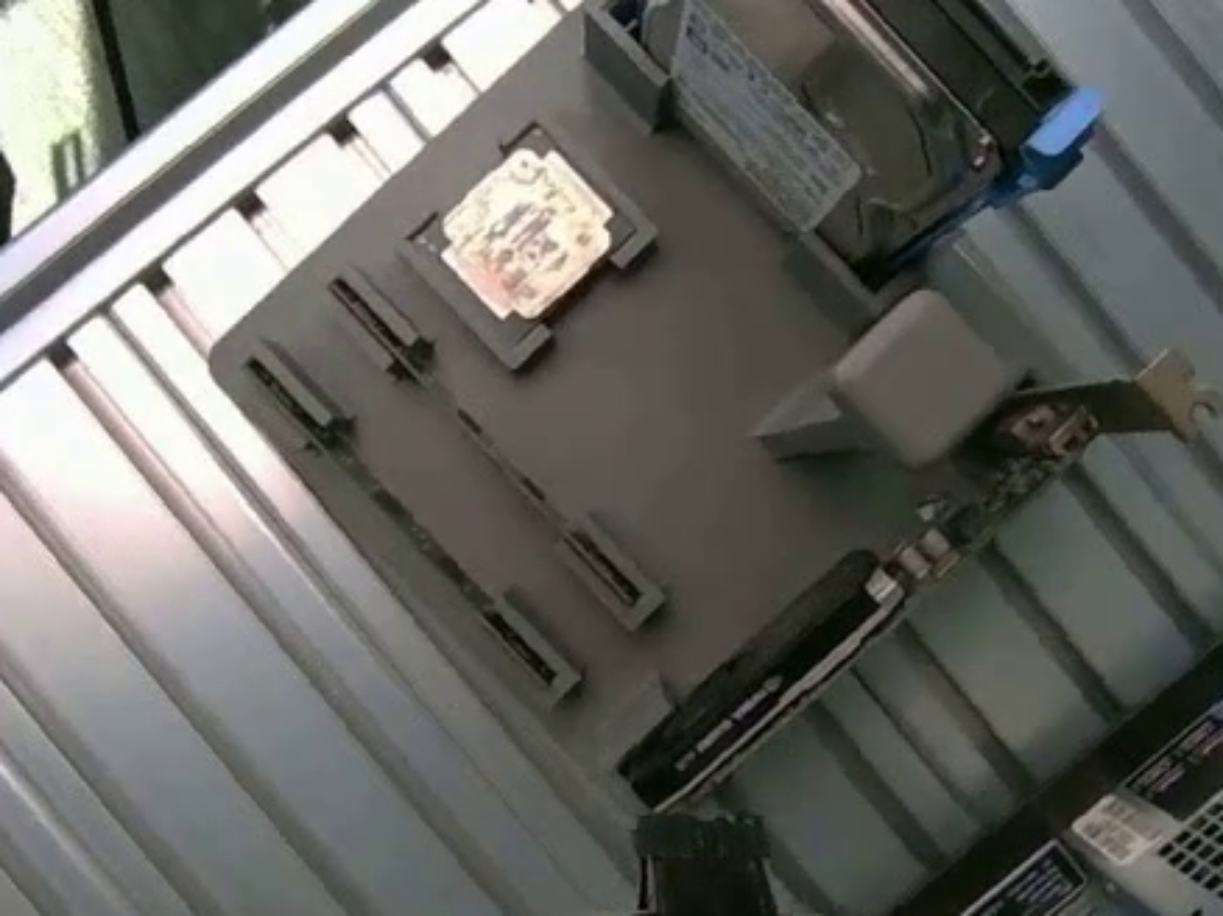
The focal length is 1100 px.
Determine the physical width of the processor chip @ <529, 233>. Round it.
5 cm
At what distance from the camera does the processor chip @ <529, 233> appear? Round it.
35 cm
